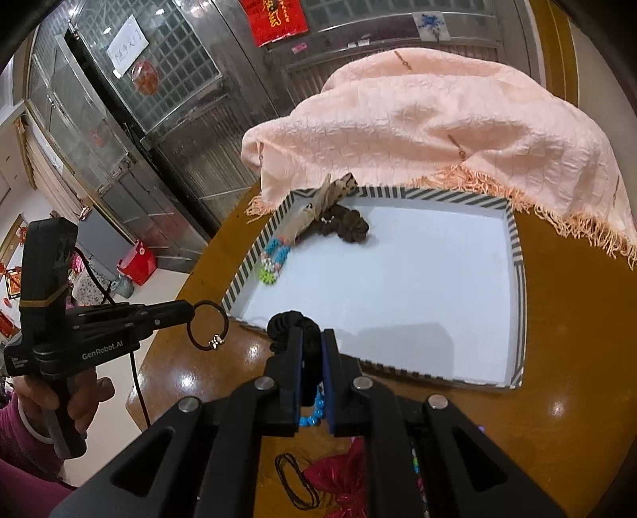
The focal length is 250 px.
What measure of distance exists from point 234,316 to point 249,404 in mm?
249

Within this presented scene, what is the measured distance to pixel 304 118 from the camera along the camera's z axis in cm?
37.1

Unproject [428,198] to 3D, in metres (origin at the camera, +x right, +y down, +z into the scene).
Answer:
(0.158, -0.097, 0.283)

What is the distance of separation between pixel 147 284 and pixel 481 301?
2.742 m

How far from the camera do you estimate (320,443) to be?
0.620 ft

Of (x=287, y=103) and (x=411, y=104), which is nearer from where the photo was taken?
(x=411, y=104)

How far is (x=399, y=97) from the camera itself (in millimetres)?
324

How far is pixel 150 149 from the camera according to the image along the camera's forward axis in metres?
0.985

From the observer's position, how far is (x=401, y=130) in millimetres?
312

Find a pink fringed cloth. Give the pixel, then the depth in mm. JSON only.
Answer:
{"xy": [458, 132], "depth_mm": 276}

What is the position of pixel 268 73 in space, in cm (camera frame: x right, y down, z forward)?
(-12.0, -60.0, 54.9)

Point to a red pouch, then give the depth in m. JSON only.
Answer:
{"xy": [342, 478], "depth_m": 0.146}

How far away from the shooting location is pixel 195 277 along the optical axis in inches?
16.40

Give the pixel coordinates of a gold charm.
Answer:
(216, 341)

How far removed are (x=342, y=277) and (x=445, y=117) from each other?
0.309 metres

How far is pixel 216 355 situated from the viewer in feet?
0.971

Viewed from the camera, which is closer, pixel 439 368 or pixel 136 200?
pixel 439 368

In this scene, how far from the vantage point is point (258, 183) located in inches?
21.13

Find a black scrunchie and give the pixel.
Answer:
(292,322)

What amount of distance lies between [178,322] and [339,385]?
16.6 centimetres

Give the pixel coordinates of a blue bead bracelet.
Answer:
(313,416)

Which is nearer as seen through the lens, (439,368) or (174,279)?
(439,368)
